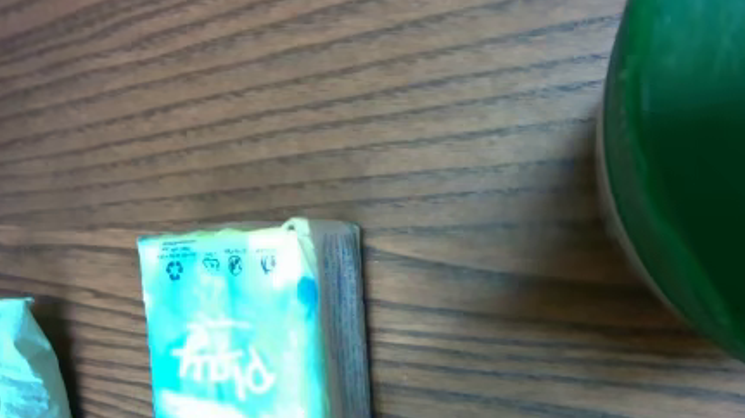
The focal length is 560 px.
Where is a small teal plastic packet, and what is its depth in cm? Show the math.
Position in the image: (253, 291)
Edge pixels: (154, 393), (367, 378)
Size in the image = √((367 − 154)² + (393 − 378)²) = 214 px
True size ≈ 5.1 cm
Distance from the camera = focal length × true size ÷ size in the image = 560 × 5.1 ÷ 214 = 13.3 cm
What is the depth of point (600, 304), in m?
0.129
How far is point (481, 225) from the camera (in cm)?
13.6
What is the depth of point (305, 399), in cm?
12.0
